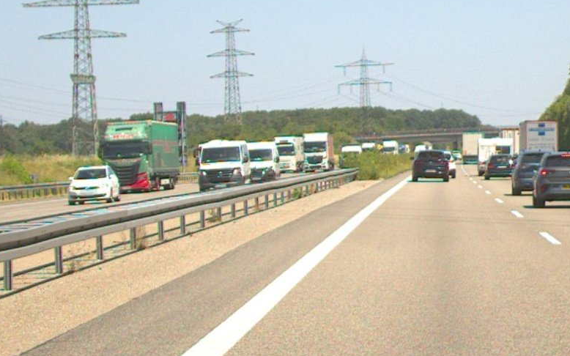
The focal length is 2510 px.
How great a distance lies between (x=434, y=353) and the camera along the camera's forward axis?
1905cm

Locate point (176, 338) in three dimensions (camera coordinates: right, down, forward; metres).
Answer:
(-0.88, 1.29, 20.54)

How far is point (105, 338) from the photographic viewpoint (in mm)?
20495

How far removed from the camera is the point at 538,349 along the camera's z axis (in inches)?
765

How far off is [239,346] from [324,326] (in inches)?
94.2

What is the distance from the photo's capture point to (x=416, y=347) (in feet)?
64.5

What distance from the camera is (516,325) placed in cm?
2206

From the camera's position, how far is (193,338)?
67.4 feet

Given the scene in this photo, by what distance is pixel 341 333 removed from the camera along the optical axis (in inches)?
820

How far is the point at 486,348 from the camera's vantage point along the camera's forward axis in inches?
769

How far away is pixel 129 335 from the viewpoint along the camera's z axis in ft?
67.3

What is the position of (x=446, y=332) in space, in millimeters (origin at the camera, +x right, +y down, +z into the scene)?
(1351, 1288, 21002)

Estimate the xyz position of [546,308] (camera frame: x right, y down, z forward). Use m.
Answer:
(2.55, 1.27, 24.46)
